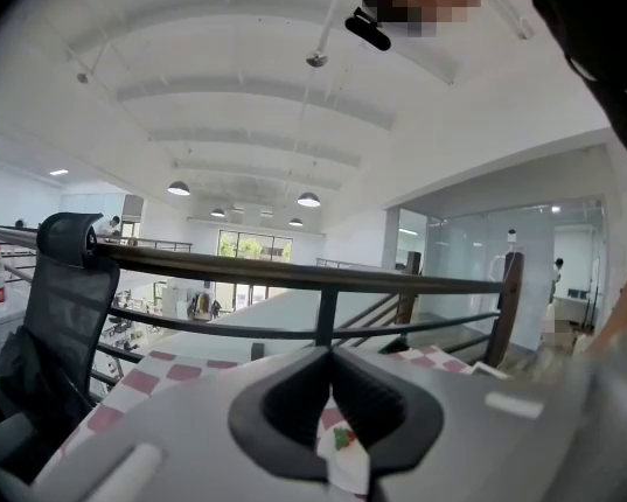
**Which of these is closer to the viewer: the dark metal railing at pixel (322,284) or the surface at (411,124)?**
The dark metal railing at pixel (322,284)

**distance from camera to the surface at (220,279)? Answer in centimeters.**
48.6 centimeters

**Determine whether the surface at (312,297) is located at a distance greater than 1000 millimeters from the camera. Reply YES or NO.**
YES

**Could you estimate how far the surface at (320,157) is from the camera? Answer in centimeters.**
389.3 centimeters

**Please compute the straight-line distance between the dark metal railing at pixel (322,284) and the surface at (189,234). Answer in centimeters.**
593.9 centimeters

